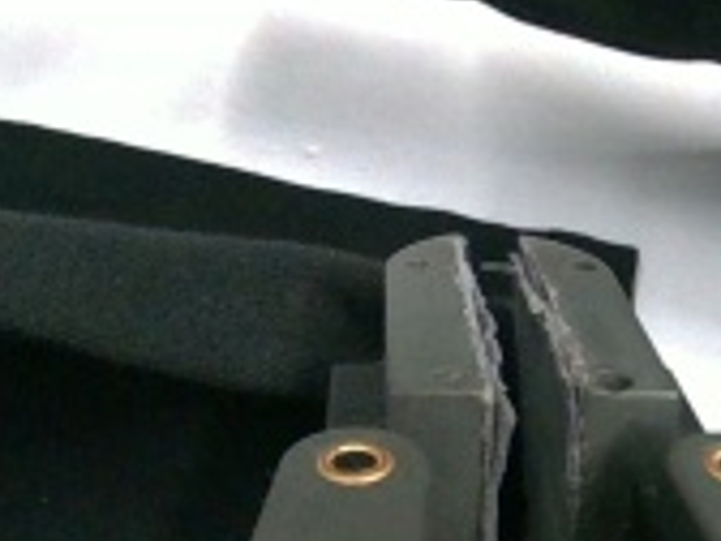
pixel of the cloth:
32,268
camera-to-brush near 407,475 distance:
Not in frame.
